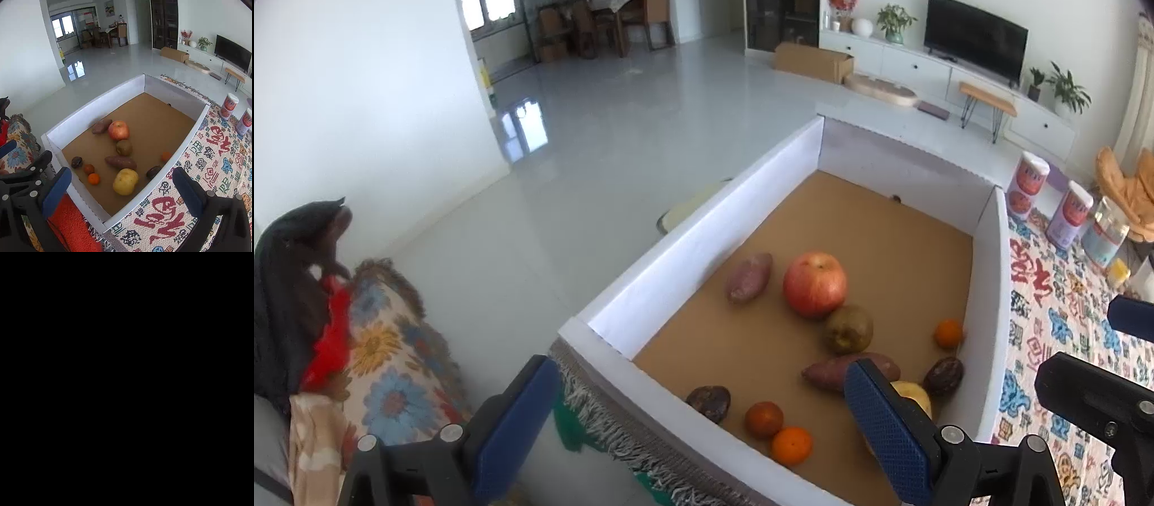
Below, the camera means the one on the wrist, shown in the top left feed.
What distance is the round red apple near <118, 130> from the camera at?
=> Approximately 342 millimeters
Give me the range from the camera to the spot at pixel <113, 68>.
=> Approximately 2104 millimeters
which one closer to camera, the spot at pixel <143, 130> or the spot at pixel <154, 67>?
=> The spot at pixel <143, 130>
